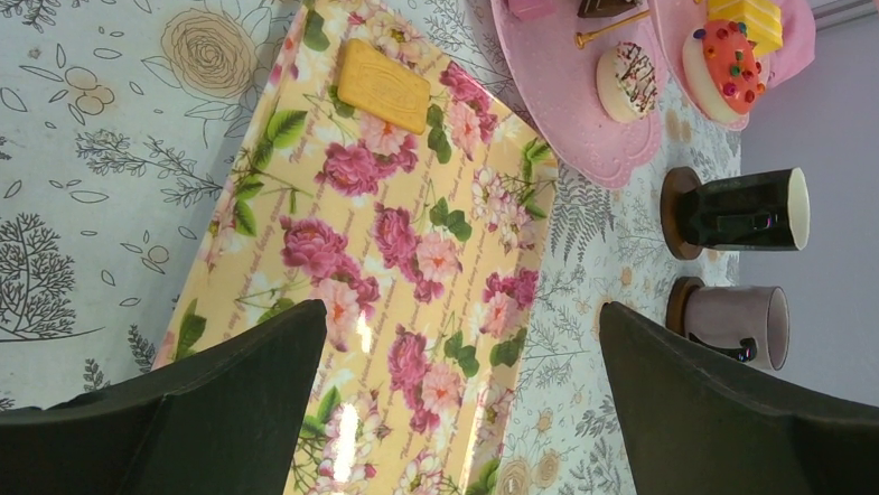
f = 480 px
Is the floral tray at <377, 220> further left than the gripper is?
Yes.

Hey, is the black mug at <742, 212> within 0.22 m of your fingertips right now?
No.

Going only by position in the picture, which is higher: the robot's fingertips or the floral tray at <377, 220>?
The floral tray at <377, 220>.

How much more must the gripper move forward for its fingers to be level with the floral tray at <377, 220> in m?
0.103 m.

